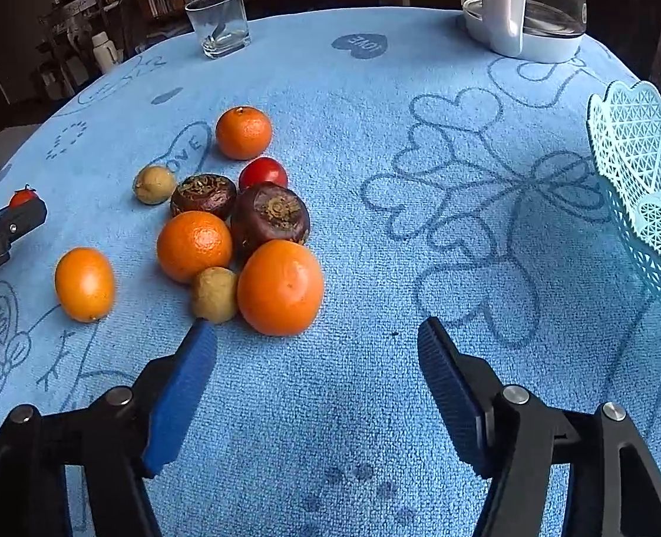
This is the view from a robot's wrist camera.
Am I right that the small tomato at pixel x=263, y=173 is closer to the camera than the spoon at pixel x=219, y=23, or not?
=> yes
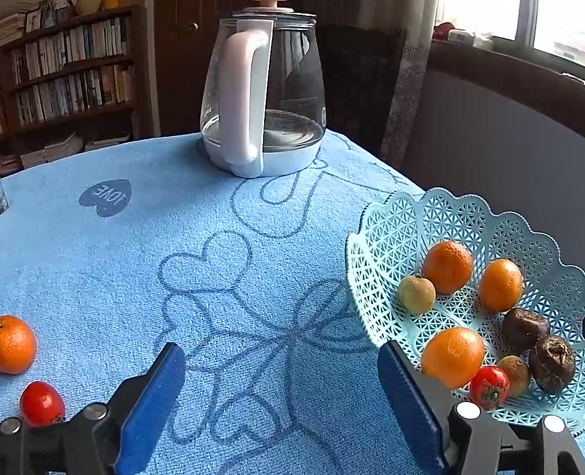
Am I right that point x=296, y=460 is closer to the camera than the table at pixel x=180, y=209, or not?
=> yes
